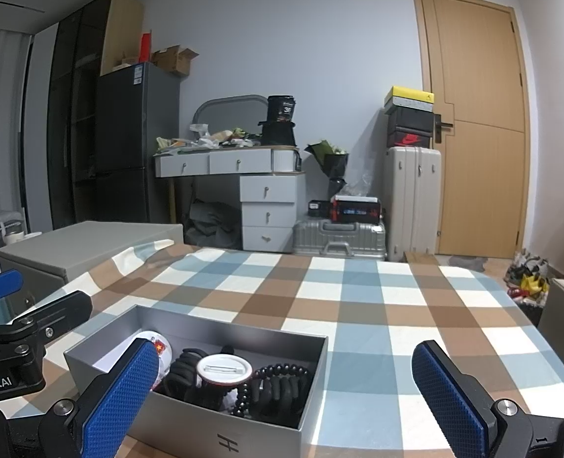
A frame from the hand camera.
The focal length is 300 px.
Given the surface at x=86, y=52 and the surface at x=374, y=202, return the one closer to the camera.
surface at x=374, y=202
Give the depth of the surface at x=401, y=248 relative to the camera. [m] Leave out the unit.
1.61
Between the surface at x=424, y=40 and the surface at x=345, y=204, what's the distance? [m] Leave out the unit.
1.52
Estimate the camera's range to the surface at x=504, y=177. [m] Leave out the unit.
1.83
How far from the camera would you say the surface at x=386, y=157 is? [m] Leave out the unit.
1.80
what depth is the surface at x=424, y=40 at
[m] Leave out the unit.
1.76
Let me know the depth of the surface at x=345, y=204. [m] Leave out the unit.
1.47
